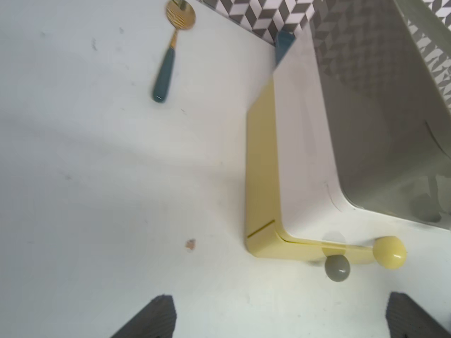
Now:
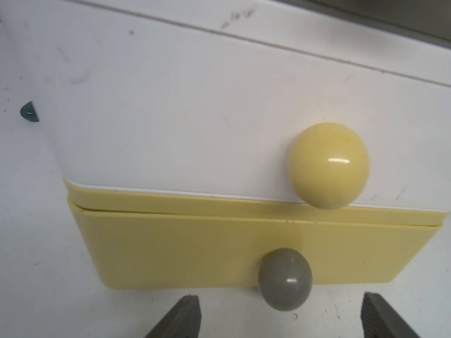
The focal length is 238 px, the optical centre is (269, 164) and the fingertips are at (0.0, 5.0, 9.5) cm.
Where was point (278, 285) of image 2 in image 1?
[335, 271]
